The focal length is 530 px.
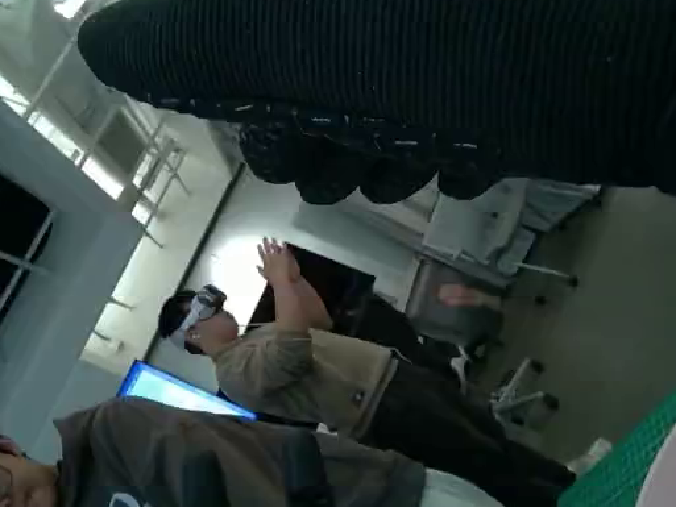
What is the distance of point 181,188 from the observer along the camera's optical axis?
4.33m

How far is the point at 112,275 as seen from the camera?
339.1 centimetres

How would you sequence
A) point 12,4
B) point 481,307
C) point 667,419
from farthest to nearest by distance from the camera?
point 481,307
point 12,4
point 667,419

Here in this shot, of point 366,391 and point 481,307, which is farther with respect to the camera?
point 481,307

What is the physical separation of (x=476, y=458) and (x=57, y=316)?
2.55 metres

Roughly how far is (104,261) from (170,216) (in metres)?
1.03

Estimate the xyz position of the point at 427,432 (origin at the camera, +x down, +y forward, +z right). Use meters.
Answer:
(0.563, 1.672, 0.281)

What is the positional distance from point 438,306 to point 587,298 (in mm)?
1562

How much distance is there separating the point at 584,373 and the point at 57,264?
9.785 feet

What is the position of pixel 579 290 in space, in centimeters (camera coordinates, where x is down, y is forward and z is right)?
(19.5, 283.0, 127.5)

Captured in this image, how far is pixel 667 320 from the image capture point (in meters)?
1.96

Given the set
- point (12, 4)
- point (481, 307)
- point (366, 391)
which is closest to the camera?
point (366, 391)

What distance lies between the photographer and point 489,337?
12.869 feet

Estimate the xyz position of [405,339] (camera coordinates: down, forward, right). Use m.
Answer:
(0.441, 2.743, 0.345)

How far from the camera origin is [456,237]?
3490 millimetres

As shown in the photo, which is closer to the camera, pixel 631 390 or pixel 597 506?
pixel 597 506

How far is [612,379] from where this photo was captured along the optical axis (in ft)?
7.01

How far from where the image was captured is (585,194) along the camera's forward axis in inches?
123.70

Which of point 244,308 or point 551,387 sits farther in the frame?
point 244,308

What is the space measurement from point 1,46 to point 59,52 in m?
0.29

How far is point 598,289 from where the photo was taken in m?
2.62

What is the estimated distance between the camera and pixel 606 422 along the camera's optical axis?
2.05 m

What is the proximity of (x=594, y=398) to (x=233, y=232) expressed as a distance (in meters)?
2.94
